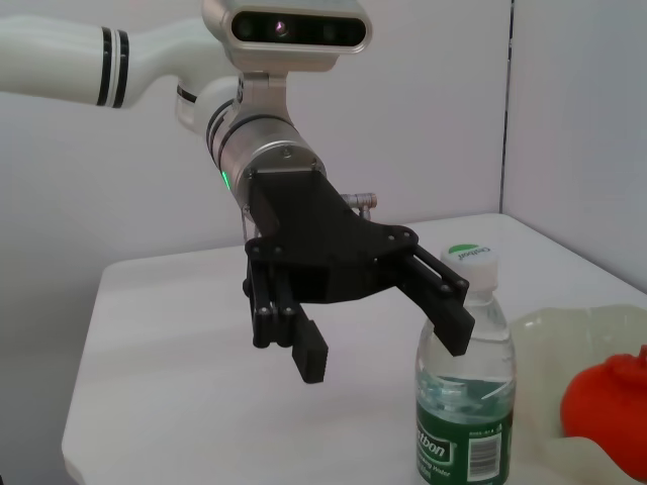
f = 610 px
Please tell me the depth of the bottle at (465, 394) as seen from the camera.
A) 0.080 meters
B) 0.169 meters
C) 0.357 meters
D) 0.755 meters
C)
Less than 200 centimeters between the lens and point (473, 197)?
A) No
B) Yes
B)
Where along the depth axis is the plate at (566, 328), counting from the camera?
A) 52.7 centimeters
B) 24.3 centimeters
A)
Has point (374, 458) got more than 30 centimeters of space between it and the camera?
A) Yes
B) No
A)
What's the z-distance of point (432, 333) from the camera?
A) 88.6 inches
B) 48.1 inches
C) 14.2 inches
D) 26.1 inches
C)
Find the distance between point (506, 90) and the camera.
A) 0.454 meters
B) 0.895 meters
B)
